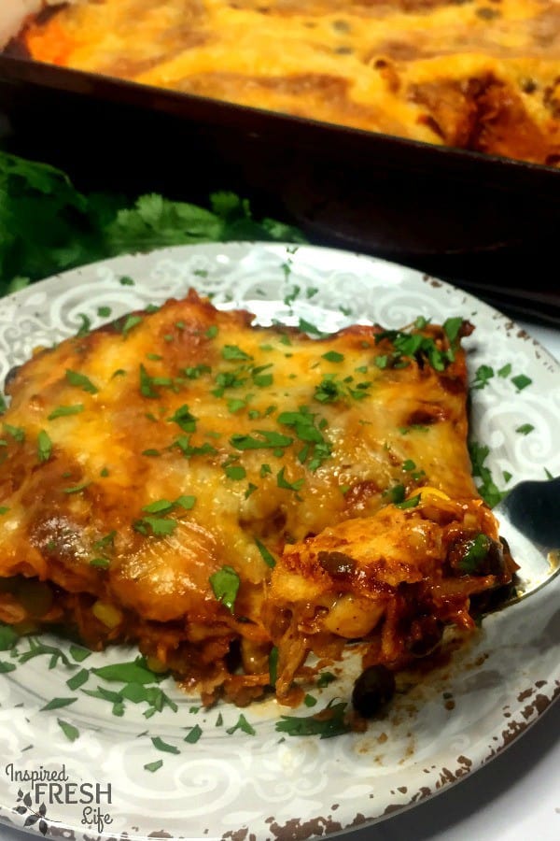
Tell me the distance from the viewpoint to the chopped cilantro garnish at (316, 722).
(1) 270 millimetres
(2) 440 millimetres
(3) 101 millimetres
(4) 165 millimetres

2

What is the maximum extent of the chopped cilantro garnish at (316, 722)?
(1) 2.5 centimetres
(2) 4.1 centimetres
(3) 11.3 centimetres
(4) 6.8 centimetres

1

